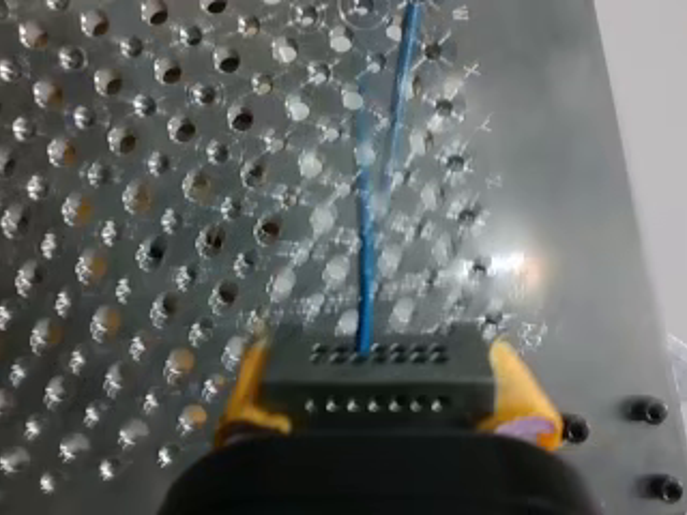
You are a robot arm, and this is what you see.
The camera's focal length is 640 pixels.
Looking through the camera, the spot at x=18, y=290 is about 22.1 cm away.
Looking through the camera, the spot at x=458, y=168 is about 23.0 cm away.
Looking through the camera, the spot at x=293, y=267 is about 22.6 cm away.
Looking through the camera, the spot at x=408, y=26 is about 22.7 cm away.
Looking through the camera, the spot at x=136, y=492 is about 22.3 cm away.
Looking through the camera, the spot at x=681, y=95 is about 24.7 cm away.
